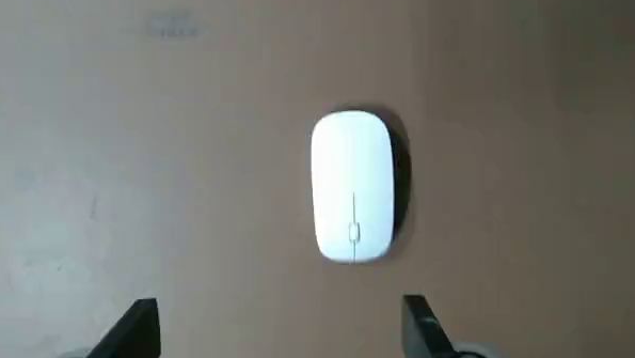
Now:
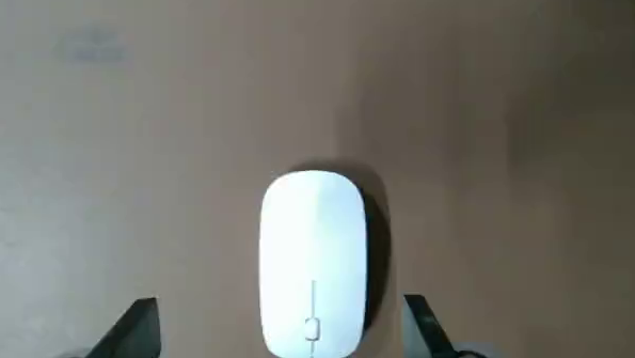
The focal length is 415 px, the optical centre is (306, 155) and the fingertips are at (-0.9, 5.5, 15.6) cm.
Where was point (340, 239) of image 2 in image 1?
[372, 162]
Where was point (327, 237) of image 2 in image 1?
[362, 160]
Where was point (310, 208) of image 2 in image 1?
[348, 139]
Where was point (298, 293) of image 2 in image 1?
[342, 203]
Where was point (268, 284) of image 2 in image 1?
[319, 198]
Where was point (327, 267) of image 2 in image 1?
[363, 183]
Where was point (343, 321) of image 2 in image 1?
[377, 225]
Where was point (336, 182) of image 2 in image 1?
[367, 119]
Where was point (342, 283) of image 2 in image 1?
[375, 195]
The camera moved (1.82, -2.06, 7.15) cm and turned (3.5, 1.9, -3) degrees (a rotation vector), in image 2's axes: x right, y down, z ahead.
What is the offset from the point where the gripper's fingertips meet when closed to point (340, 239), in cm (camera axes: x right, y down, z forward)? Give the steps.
Match in image 1: (372, 162)
Lens distortion: small
Corrected for the turn = (372, 162) rotated by (-3.5, -1.9, 3) degrees = (357, 190)
Parallax in y = 190 - 239 = -49 px
Pixels from centre = 190 - 155 = 35 px
Depth = (focal length * move down - pixels from centre * move ahead) / parallax = (415 * (-2.06) - 35 * 7.15) / (-49) = (-854.9 - 250.25) / (-49) = -1105.15 / (-49) = 22.6 cm
Right of the camera = (x - centre x) * depth / focal length = (340 - 306) * 22.6 / 415 = 1.9 cm
Down from the camera = (y - centre y) * depth / focal length = (239 - 155) * 22.6 / 415 = 4.6 cm
From the fingertips = (right, down, depth) - fingertips = (1.9, 4.6, 22.6) - (-0.9, 5.5, 15.6) = (2.8, -0.9, 7.0) cm
Would the fingertips close on that exact spot? no
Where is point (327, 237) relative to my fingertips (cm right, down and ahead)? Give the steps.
Match in image 1: (362, 160)
Lens distortion: small
Corrected for the turn = (362, 160) rotated by (-3.5, -1.9, 3) degrees = (347, 188)
Parallax in y = 188 - 237 = -49 px
Pixels from centre = 188 - 155 = 33 px
Depth = (focal length * move down - pixels from centre * move ahead) / parallax = (415 * (-2.06) - 33 * 7.15) / (-49) = (-854.9 - 235.95) / (-49) = -1090.85 / (-49) = 22.3 cm
Right of the camera = (x - centre x) * depth / focal length = (327 - 306) * 22.3 / 415 = 1.1 cm
Down from the camera = (y - centre y) * depth / focal length = (237 - 155) * 22.3 / 415 = 4.4 cm
From the fingertips = (right, down, depth) - fingertips = (1.1, 4.4, 22.3) - (-0.9, 5.5, 15.6) = (2.0, -1.1, 6.7) cm
Would the fingertips close on that exact spot? no
